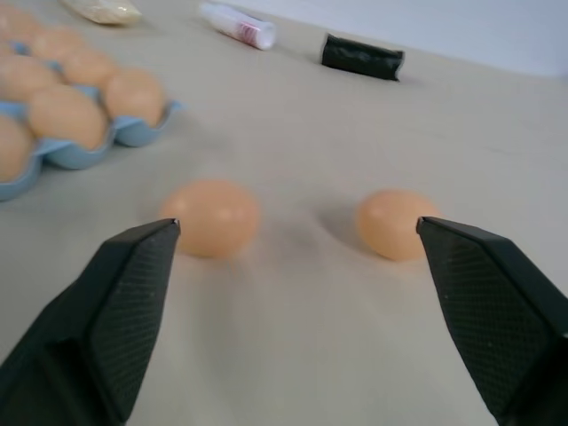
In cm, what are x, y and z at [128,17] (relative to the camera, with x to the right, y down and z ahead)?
(-19.5, -25.3, 45.5)

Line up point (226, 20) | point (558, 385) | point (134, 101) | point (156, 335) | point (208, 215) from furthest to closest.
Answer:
point (226, 20) > point (134, 101) > point (208, 215) > point (156, 335) > point (558, 385)

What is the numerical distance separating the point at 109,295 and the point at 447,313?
0.076m

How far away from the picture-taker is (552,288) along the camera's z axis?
0.063 meters

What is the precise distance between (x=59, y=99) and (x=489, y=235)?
0.743 feet

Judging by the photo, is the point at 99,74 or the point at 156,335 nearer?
the point at 156,335

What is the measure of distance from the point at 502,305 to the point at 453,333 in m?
0.021

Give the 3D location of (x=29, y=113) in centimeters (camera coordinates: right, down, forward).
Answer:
(-14.1, -5.6, 19.8)

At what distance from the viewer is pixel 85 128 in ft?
0.692

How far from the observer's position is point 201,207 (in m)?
0.165

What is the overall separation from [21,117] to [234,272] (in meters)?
0.154

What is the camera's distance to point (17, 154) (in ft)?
0.599

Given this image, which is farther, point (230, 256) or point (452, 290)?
point (230, 256)

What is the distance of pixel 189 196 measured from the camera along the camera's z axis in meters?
0.168

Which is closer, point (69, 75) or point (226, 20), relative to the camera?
point (69, 75)

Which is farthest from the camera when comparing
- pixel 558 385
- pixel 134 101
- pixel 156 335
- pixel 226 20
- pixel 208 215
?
pixel 226 20

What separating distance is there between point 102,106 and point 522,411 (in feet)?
0.862

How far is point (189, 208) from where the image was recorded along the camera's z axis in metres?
0.164

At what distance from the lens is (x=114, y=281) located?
63 millimetres

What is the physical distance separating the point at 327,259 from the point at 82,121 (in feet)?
0.544

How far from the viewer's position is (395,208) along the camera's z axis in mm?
184

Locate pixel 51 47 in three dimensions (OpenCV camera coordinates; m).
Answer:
(-0.174, -0.126, 0.268)

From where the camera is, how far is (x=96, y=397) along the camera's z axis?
0.197 feet
